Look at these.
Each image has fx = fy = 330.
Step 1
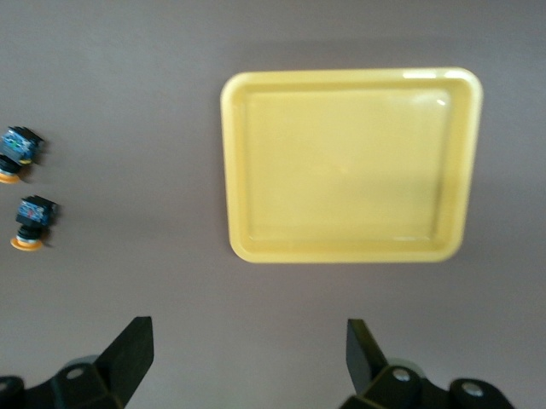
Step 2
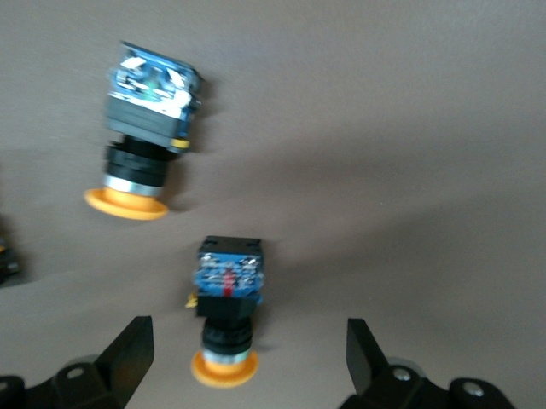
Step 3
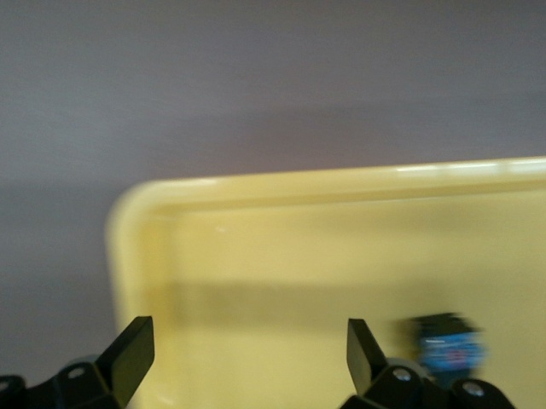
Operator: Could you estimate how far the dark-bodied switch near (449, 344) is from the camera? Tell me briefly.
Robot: Approximately 21 centimeters.
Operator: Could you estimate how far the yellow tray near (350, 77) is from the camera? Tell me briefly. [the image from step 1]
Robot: Maybe 42 centimeters.
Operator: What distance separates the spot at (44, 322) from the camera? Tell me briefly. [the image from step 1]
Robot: Its depth is about 56 centimeters.
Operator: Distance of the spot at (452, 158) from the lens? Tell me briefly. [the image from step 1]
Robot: Its depth is about 45 centimeters.
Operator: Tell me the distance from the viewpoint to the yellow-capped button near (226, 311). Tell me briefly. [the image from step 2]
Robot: The camera is 18 centimeters from the yellow-capped button near (226, 311).
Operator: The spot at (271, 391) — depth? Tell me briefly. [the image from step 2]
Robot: I'd estimate 22 centimeters.
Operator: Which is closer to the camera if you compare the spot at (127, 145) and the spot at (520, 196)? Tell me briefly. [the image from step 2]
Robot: The spot at (127, 145) is the nearer one.
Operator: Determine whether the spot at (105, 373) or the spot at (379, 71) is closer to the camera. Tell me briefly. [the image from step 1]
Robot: The spot at (105, 373).
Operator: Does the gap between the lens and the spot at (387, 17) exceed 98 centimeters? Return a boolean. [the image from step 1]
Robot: False
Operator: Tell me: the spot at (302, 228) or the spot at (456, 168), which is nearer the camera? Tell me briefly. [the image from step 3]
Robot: The spot at (456, 168), I think.
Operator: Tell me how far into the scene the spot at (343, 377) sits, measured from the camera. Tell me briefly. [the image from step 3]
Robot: Its depth is about 24 centimeters.
